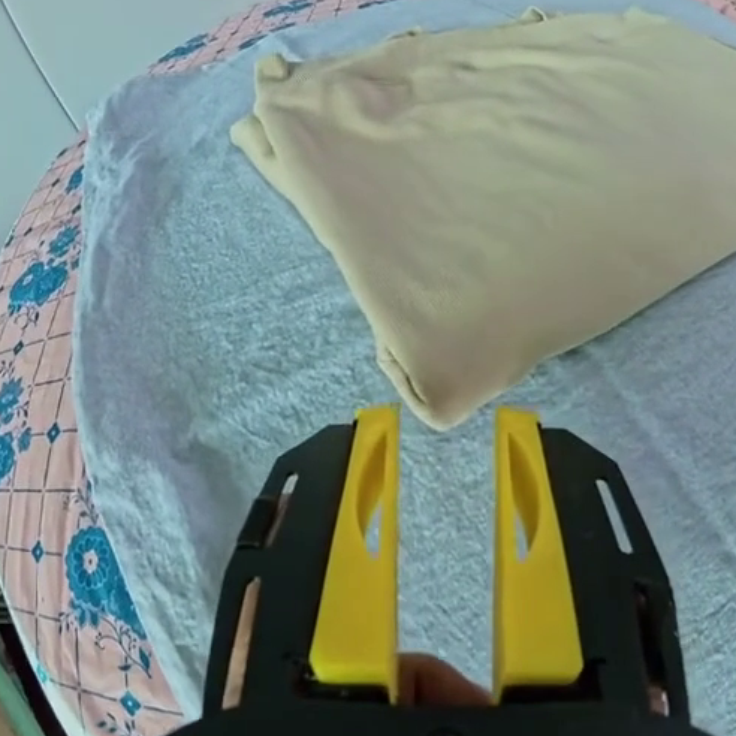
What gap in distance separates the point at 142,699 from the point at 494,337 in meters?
0.329

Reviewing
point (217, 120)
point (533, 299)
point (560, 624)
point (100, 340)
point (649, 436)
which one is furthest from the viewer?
point (217, 120)

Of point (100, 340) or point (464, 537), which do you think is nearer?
point (464, 537)

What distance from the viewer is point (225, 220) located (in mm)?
361

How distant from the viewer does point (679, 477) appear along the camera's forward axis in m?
0.194

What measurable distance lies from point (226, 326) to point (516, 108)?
1.064 ft

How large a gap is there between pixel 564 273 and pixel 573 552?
23.5cm

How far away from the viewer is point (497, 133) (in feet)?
1.073

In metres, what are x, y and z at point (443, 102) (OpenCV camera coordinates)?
(0.063, -0.262, 0.368)

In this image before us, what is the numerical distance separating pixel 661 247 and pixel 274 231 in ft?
1.003

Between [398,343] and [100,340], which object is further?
[100,340]

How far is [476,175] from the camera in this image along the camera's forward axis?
306mm

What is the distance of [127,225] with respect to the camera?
0.374 meters

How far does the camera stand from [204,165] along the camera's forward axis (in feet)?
1.350

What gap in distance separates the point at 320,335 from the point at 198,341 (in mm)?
96

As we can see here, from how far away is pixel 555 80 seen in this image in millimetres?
374

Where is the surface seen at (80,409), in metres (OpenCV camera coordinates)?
(-0.210, 0.023, 0.270)

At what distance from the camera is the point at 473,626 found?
0.191 m

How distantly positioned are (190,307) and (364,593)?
30.0cm

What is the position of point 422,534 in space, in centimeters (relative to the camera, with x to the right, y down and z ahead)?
(2.8, 9.1, 21.8)

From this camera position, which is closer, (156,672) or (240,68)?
(156,672)

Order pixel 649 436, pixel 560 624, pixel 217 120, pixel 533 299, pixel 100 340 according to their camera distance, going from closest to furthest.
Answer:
1. pixel 560 624
2. pixel 649 436
3. pixel 533 299
4. pixel 100 340
5. pixel 217 120

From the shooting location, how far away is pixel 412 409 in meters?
0.246
